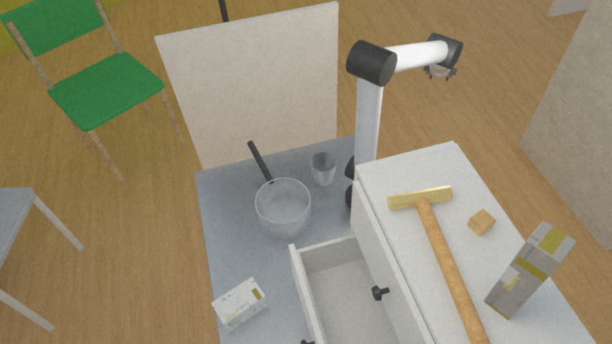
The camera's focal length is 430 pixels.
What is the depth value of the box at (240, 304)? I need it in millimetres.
1132
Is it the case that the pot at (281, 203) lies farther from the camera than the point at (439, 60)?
yes
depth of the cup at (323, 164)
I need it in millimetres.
1458
